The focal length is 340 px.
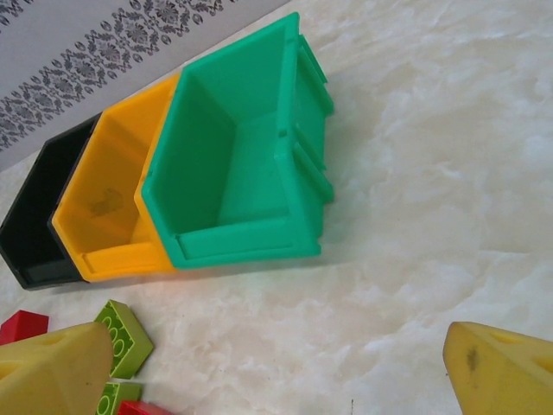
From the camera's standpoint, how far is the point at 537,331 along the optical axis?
0.161 m

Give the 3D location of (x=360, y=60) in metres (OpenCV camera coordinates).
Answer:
(0.078, -0.140, 0.315)

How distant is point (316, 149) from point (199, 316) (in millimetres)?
162

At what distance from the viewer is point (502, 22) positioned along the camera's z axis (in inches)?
9.98

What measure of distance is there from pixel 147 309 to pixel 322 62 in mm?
293

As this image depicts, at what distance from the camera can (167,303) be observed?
11.73 inches

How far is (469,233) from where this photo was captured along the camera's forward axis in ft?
0.646

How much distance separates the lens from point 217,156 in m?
0.320

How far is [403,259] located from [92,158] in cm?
30.8

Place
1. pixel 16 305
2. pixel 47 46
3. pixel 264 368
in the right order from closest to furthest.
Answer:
pixel 264 368
pixel 16 305
pixel 47 46

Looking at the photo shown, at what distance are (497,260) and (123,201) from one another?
0.339m

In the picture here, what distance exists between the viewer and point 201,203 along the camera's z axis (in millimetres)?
290

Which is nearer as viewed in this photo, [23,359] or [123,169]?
[23,359]

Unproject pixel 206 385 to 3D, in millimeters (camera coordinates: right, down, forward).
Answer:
(-49, 123, 239)

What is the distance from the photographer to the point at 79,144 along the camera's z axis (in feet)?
1.352

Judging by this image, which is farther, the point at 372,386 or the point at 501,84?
the point at 501,84

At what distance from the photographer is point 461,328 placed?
8.6 cm
